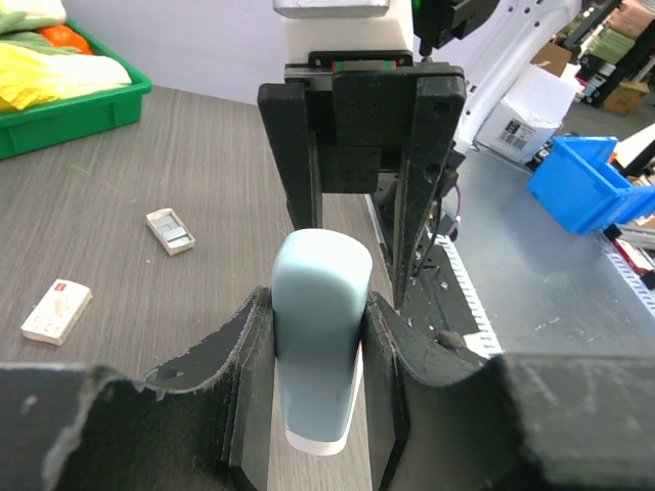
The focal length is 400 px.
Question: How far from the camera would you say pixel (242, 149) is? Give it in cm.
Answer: 61.4

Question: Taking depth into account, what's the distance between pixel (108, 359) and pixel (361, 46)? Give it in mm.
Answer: 329

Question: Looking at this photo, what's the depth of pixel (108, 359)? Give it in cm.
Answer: 35.1

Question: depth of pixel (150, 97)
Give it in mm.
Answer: 635

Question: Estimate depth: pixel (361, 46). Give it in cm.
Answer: 18.2

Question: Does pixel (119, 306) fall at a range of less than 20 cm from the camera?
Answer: no

